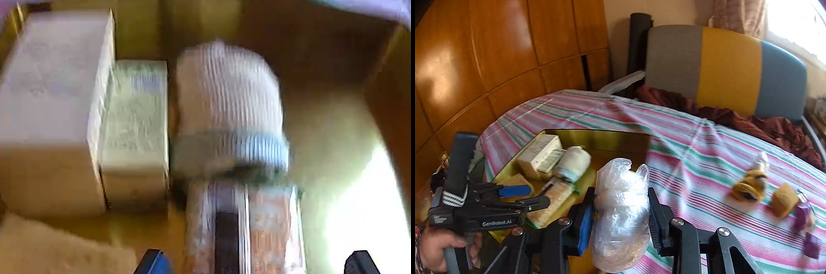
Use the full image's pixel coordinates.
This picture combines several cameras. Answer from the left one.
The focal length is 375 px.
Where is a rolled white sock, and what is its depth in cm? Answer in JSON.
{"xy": [228, 115], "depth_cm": 17.1}
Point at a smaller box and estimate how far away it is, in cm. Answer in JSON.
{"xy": [134, 133], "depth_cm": 16.2}
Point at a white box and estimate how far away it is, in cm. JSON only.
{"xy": [48, 121], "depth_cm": 13.1}
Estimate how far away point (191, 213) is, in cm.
15.6
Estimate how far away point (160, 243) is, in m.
0.166
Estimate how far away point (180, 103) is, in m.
0.182
